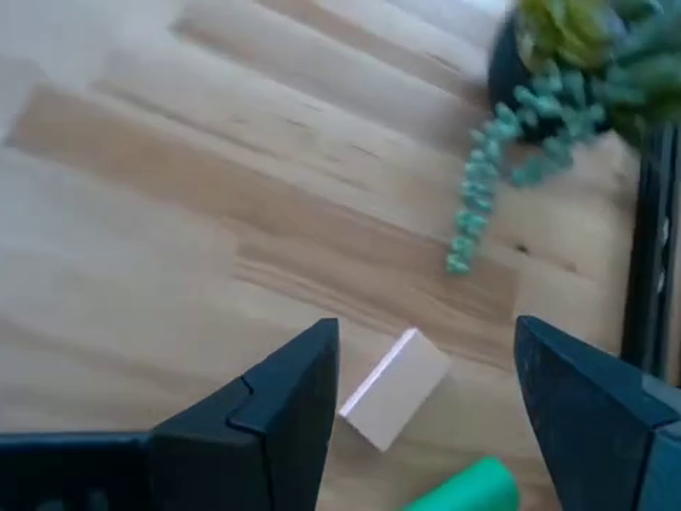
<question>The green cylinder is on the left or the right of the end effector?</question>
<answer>Right for the green cylinder.</answer>
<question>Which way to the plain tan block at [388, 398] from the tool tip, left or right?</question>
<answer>Going by the photo, left.</answer>
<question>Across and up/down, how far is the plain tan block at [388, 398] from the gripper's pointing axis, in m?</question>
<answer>Shift 0.012m left and 0.104m down.</answer>
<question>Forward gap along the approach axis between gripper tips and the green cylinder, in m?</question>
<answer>Looks like 0.086m.</answer>
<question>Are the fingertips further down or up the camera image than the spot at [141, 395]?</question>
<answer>In the camera image, the fingertips appear further up.</answer>
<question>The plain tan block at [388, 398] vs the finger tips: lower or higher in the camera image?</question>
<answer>In the camera image, the plain tan block at [388, 398] appears lower than the finger tips.</answer>
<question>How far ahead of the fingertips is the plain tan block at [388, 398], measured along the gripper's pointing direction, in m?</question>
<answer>Looks like 0.110m.</answer>
